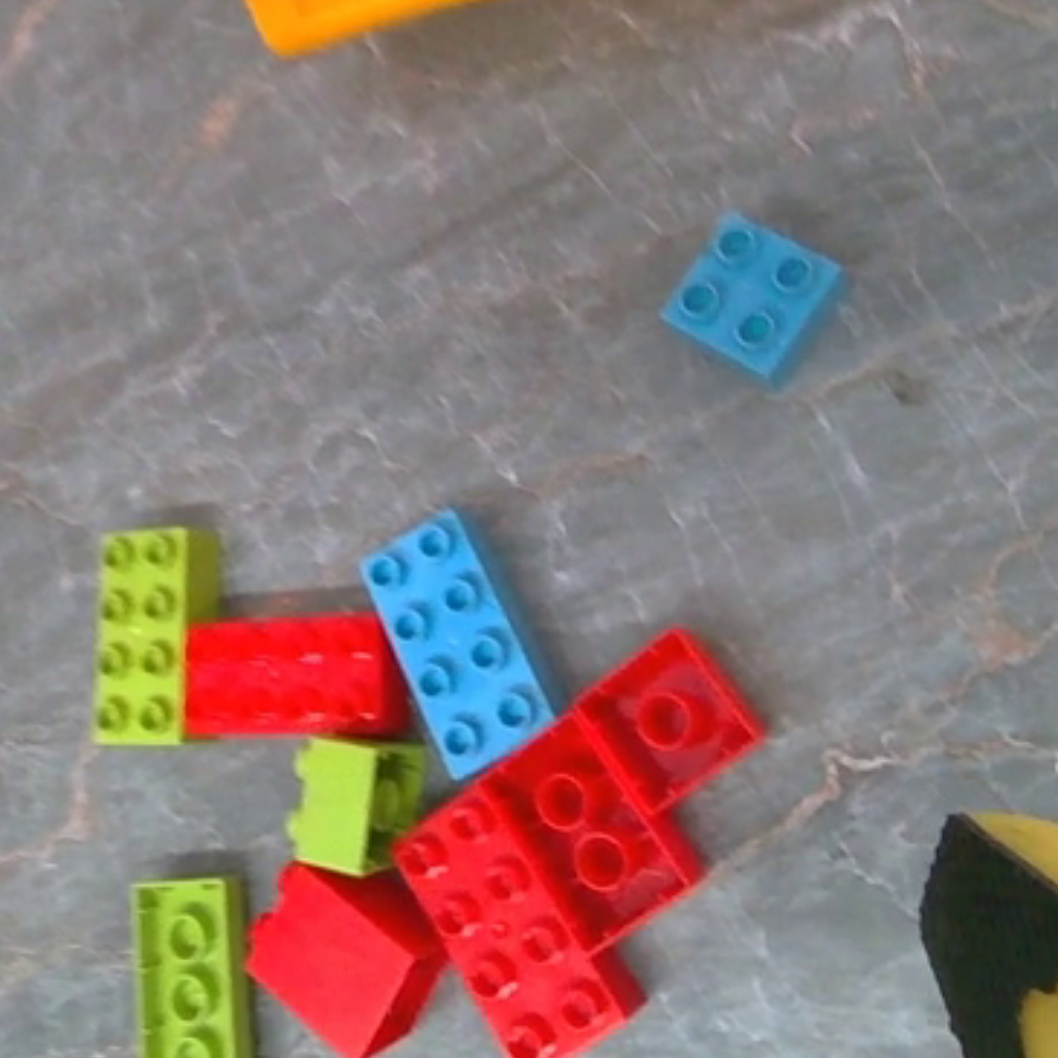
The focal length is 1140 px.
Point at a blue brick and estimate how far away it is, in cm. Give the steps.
Location: (760, 291)
Edge pixels: (698, 260), (813, 333)
Apparent size = sqrt((813 - 698)^2 + (333 - 260)^2) = 136 px
True size: about 3.3 cm
Depth = focal length * true size / apparent size = 1140 * 3.3 / 136 = 27.7 cm
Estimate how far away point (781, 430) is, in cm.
28.7
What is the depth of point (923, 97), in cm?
28.8
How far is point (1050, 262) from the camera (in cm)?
26.7
